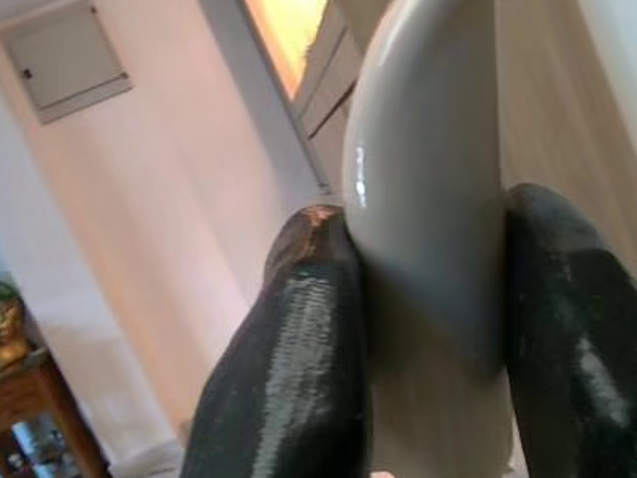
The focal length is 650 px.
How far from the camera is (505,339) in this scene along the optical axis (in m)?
0.086

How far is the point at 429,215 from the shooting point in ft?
0.249

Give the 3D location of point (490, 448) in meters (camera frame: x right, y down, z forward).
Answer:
(0.026, 0.031, 0.095)

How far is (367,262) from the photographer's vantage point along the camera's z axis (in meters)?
0.081

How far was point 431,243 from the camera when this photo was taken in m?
0.077

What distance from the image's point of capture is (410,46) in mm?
69

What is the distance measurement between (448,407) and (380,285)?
2.2 cm

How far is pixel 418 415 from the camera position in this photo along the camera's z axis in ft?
0.296

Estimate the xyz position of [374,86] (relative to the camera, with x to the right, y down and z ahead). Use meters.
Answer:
(0.006, -0.017, 0.073)

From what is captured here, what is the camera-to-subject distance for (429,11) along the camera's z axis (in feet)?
0.220

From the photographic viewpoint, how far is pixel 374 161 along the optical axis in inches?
2.99

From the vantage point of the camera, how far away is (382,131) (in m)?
0.074

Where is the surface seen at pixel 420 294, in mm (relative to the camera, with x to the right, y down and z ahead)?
(13, 7, 80)
